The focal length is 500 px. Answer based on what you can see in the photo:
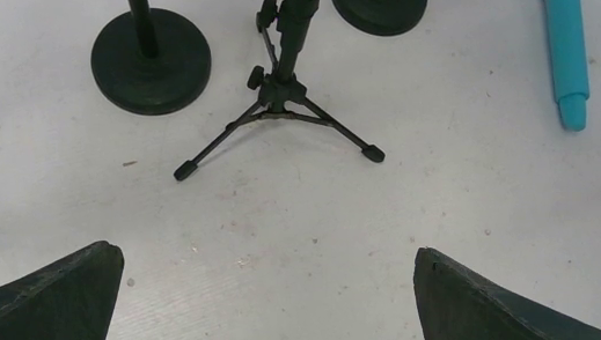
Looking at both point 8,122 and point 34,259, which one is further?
point 8,122

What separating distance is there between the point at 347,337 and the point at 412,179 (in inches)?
6.59

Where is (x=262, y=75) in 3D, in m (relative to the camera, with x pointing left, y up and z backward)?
(0.034, 0.082, -0.445)

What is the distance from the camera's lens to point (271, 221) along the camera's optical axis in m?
0.46

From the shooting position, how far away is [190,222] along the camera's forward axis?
449 millimetres

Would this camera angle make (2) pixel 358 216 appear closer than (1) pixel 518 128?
Yes

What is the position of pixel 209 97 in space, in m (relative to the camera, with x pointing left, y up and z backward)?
(0.091, 0.071, -0.498)

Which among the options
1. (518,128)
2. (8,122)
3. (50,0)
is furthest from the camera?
(518,128)

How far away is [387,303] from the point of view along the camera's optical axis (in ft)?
1.48

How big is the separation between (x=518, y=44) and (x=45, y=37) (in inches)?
20.03

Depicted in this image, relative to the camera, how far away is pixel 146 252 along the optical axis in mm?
432

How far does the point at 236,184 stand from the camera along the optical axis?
46.9 centimetres

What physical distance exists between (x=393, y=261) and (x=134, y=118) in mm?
279

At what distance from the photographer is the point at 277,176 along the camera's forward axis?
479mm

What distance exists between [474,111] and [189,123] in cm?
29.8

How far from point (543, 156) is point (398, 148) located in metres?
0.16

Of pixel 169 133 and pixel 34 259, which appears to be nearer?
pixel 34 259

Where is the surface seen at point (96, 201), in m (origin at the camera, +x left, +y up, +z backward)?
(0.183, -0.029, -0.441)

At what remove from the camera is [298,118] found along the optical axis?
48.8cm

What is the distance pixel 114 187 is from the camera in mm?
448

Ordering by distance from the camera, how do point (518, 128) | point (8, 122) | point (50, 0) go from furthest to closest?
1. point (518, 128)
2. point (50, 0)
3. point (8, 122)

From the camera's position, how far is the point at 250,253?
0.45m

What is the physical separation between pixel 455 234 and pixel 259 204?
192 millimetres
